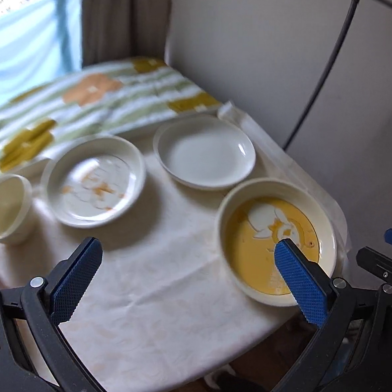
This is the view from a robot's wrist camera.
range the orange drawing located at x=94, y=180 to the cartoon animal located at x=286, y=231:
12.6 inches
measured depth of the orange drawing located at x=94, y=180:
12.2 inches
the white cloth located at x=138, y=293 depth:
9.0 inches
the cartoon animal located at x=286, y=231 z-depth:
11.7 inches
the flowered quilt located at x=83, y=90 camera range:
29.5 inches
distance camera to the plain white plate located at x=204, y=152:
14.9 inches
